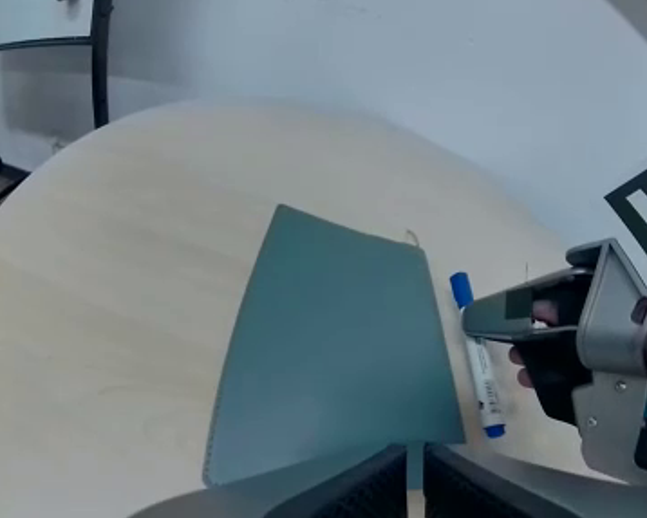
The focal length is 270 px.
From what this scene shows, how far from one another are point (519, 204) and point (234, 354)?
695 mm

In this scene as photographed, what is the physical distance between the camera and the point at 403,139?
655 mm

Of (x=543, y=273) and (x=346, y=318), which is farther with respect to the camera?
(x=543, y=273)

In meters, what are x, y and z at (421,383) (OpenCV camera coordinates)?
(0.065, 0.087, 0.167)

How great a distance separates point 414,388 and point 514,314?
8.4cm

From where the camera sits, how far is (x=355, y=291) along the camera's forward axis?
8.51 inches

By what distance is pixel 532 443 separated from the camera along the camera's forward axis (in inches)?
5.58

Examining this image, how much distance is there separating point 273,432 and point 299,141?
1.449 feet

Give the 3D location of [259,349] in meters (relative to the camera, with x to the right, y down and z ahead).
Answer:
(-0.041, 0.054, 0.168)

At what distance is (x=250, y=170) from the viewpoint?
0.361m

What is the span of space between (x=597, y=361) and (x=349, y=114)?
30.17 inches

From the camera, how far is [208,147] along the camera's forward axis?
0.397 m

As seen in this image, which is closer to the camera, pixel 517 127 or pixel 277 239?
pixel 277 239

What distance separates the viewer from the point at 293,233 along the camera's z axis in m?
0.250

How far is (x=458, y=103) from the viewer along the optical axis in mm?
663

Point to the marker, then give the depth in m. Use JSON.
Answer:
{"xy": [476, 367], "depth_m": 0.179}

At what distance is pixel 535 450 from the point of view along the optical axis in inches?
5.37
